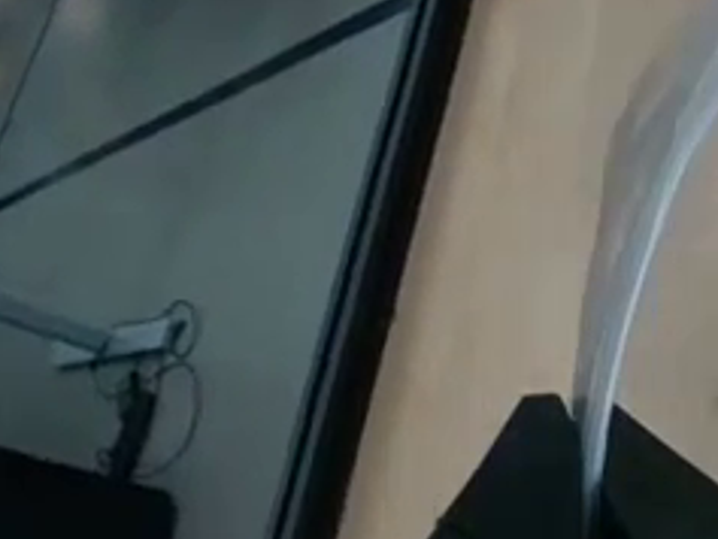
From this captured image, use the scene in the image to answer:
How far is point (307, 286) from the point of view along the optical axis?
2045 millimetres

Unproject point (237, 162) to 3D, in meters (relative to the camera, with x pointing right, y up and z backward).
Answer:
(-0.299, 0.275, -2.571)

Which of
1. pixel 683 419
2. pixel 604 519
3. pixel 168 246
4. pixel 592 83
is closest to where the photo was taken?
pixel 604 519

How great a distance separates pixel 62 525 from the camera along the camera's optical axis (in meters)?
1.933

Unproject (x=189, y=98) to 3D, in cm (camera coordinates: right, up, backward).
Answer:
(-49.1, 50.9, -300.5)

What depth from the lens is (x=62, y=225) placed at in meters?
3.487

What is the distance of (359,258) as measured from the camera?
0.404 metres

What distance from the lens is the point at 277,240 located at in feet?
7.267

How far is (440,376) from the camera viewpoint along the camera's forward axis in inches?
14.17

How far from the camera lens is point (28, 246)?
11.999ft

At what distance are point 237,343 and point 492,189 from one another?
6.015ft

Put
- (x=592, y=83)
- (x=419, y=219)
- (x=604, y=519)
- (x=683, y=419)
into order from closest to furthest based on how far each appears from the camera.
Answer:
1. (x=604, y=519)
2. (x=683, y=419)
3. (x=592, y=83)
4. (x=419, y=219)

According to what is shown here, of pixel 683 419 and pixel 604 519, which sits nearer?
pixel 604 519

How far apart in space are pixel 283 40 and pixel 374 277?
2331 millimetres

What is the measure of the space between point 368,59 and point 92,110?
1.810 meters

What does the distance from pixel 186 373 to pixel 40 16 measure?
3100 millimetres

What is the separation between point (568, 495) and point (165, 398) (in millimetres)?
2323

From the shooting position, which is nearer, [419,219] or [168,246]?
[419,219]

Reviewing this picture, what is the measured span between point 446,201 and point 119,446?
214.9 centimetres

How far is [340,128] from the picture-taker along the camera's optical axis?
2.196m

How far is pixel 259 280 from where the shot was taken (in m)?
2.205

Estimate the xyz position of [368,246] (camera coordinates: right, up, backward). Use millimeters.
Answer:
(5, 9, -402)

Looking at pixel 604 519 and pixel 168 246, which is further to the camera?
pixel 168 246
